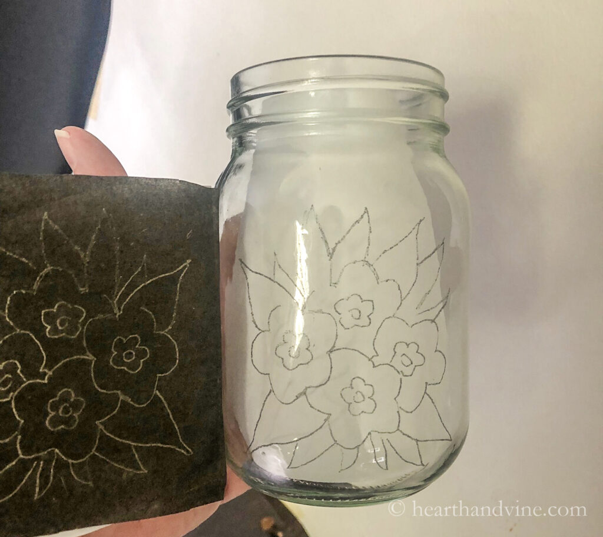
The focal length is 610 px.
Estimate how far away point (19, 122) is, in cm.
23.6
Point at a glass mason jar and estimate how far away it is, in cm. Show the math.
Position in the image: (342, 282)
Edges: (339, 56), (345, 502)
Size in pixels = sqrt((345 - 339)^2 + (502 - 56)^2) = 446 px
Real size: about 13.7 cm
Distance = focal length * real size / size in pixels = 610 * 13.7 / 446 = 18.7 cm
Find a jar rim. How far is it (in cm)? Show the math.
Position in the image: (331, 70)
Edges: (232, 76), (436, 69)
Size in pixels = sqrt((436 - 232)^2 + (76 - 69)^2) = 204 px
Real size: about 6.2 cm
Distance = focal length * real size / size in pixels = 610 * 6.2 / 204 = 18.5 cm
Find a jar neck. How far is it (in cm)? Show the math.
Position in the image: (337, 96)
Edges: (231, 99), (446, 94)
Size in pixels = sqrt((446 - 231)^2 + (99 - 94)^2) = 215 px
Real size: about 6.6 cm
Distance = focal length * real size / size in pixels = 610 * 6.6 / 215 = 18.7 cm
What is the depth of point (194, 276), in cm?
18.2
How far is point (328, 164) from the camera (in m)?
0.19
